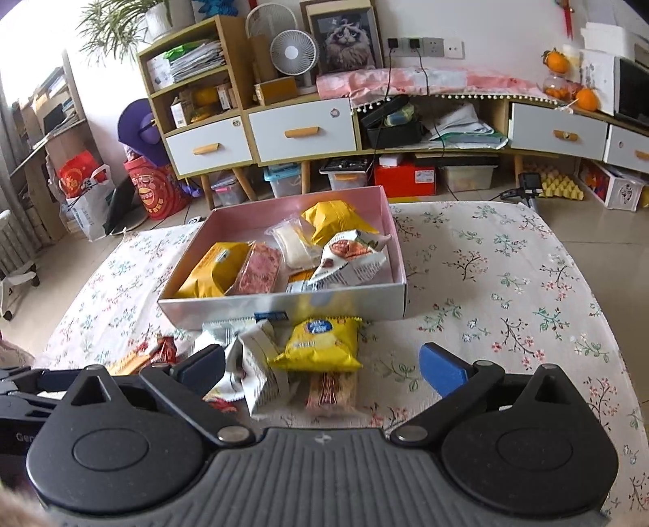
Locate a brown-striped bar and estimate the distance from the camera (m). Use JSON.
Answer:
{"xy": [333, 389], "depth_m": 0.215}

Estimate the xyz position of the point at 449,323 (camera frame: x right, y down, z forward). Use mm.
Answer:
(121, 46, 268)

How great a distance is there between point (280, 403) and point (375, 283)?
158 millimetres

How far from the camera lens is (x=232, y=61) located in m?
0.839

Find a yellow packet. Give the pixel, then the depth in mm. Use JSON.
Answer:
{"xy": [213, 270], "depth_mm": 308}

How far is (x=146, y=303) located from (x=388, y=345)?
327 millimetres

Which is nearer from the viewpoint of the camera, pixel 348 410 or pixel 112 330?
pixel 348 410

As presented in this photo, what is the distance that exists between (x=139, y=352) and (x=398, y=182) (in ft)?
3.359

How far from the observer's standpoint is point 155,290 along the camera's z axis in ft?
1.283

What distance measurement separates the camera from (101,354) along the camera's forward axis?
31.4 cm

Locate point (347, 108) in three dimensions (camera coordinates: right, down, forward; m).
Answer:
(0.085, -0.564, 0.904)

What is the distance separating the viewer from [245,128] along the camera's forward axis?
1.002m

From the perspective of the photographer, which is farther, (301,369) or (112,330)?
(112,330)

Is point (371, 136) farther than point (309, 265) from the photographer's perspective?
Yes

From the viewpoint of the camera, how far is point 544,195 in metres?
0.951

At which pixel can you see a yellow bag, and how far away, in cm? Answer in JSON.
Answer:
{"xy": [335, 217], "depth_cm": 33.4}

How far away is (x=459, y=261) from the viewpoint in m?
0.329

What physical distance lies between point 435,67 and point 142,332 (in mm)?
1184

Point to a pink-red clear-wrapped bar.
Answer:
(260,273)

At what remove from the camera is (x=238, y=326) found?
10.98 inches

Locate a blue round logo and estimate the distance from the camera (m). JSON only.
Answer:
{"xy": [318, 327], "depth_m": 0.252}

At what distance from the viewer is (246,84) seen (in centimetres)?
94.5
